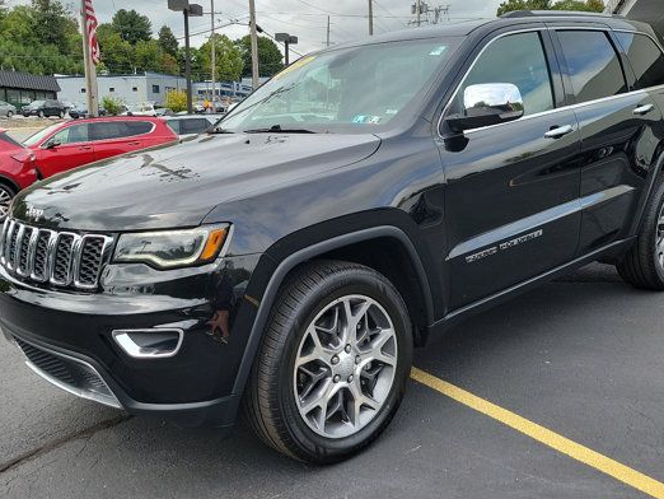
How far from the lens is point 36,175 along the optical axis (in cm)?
1150

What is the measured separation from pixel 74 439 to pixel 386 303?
160 cm

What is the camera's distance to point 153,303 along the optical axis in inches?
94.8

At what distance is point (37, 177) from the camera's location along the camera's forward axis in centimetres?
1157

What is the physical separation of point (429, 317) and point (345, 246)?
591mm

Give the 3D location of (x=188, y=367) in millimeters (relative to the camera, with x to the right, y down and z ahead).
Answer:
(-504, 414, 2447)

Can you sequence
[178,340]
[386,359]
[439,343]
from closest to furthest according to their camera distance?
[178,340]
[386,359]
[439,343]

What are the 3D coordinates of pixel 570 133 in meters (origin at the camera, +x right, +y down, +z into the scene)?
(1.33, -0.65, 3.84)

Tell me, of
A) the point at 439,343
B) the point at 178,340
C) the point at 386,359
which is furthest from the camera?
the point at 439,343

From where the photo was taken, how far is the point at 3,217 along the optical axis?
1100 cm

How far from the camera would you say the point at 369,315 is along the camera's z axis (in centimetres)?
294

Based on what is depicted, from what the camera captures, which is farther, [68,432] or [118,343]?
[68,432]

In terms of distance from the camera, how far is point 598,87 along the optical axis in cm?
419

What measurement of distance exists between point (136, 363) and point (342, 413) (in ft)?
3.00

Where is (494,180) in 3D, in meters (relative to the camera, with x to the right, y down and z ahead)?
(0.80, -0.34, 3.38)

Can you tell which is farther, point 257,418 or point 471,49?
point 471,49

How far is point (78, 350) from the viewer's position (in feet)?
8.30

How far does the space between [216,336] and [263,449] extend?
84cm

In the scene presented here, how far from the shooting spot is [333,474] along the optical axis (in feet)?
9.23

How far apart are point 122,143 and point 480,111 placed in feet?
38.7

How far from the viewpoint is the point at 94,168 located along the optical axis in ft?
10.9

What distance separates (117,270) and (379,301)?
3.47 feet

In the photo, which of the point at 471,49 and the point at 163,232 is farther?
the point at 471,49
